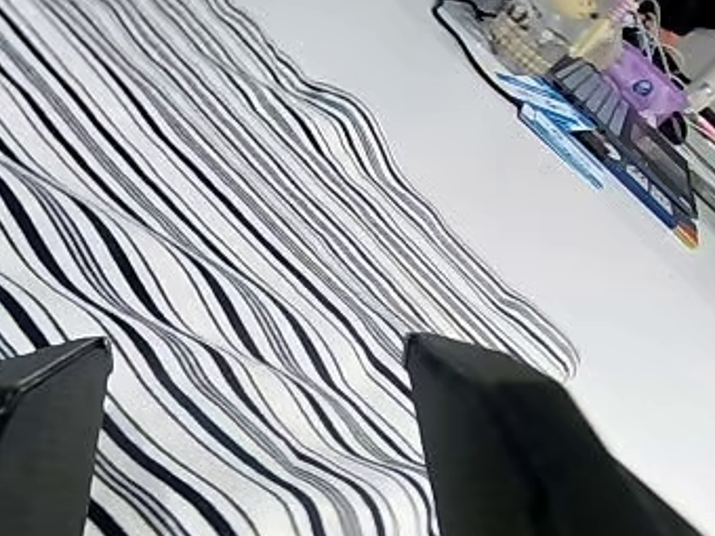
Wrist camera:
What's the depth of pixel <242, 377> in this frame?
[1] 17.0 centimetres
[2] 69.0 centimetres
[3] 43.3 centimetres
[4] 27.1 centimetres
[1]
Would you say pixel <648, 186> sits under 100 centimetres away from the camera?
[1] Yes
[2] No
[1]
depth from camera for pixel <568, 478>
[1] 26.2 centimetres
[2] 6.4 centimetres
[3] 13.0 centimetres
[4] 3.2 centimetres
[2]
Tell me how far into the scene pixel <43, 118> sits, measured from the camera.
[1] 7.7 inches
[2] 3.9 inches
[1]
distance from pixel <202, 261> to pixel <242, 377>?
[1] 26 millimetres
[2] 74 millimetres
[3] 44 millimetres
[3]
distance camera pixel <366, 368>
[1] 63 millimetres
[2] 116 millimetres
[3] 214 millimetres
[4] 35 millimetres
[3]
